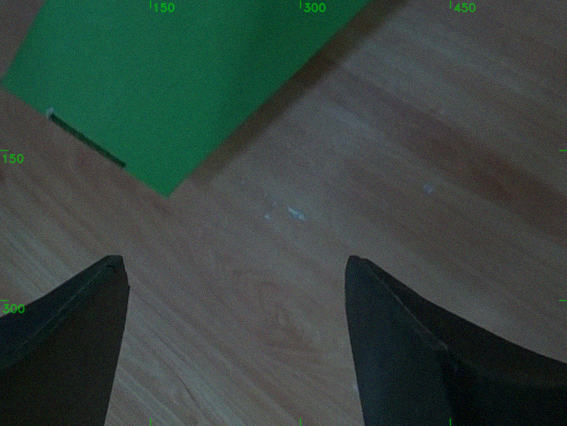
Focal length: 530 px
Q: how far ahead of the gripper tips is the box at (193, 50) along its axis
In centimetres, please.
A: 7.7
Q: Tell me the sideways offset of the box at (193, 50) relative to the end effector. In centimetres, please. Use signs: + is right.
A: -0.9
